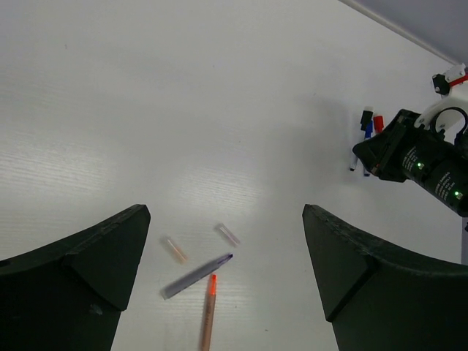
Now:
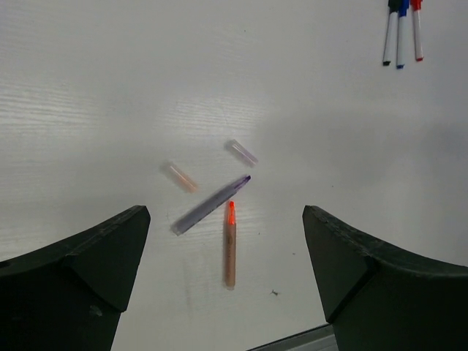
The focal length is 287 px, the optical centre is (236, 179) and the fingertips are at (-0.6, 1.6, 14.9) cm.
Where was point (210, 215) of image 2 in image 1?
[195, 284]
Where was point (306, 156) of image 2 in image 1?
[281, 242]
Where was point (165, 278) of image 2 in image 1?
[147, 339]
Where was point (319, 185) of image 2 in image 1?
[291, 267]
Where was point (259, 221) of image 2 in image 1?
[237, 295]
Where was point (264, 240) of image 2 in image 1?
[239, 313]
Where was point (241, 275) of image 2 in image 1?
[216, 344]
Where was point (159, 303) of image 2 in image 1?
out of view
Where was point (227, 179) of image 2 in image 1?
[213, 255]
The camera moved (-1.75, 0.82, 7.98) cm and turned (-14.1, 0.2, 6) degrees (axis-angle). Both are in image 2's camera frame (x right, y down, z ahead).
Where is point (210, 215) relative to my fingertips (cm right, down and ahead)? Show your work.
Match in image 1: (195, 284)
Lens distortion: small
Corrected for the turn = (195, 284) rotated by (14.1, -0.2, -6) degrees = (203, 213)
Parallax in x = 203 − 210 = -7 px, too small to triangulate
Depth by eye ≈ 32.4 cm
Right of the camera = (x − centre x) × depth / focal length = (210 − 236) × 32.4 / 287 = -2.9 cm
Down from the camera = (y − centre y) × depth / focal length = (215 − 179) × 32.4 / 287 = 4.1 cm
From the fingertips = (right, down, depth) − fingertips = (-2.9, 4.1, 32.4) − (-0.6, 1.6, 14.9) = (-2.3, 2.5, 17.5) cm
Between the fingers? no
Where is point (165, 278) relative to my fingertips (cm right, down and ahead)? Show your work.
Match in image 1: (147, 339)
Lens distortion: small
Corrected for the turn = (147, 339) rotated by (14.1, -0.2, -6) degrees = (167, 264)
Parallax in y = 264 − 278 = -14 px
Pixels from centre = 264 − 179 = 85 px
Depth = (focal length × move down − pixels from centre × move ahead) / parallax = (287 × 0.82 − 85 × 7.98) / (-14) = (235.34 − 678.3) / (-14) = -442.96 / (-14) = 31.6 cm
Right of the camera = (x − centre x) × depth / focal length = (165 − 236) × 31.6 / 287 = -7.8 cm
Down from the camera = (y − centre y) × depth / focal length = (278 − 179) × 31.6 / 287 = 10.9 cm
From the fingertips = (right, down, depth) − fingertips = (-7.8, 10.9, 31.6) − (-0.6, 1.6, 14.9) = (-7.2, 9.3, 16.7) cm
Between the fingers? no
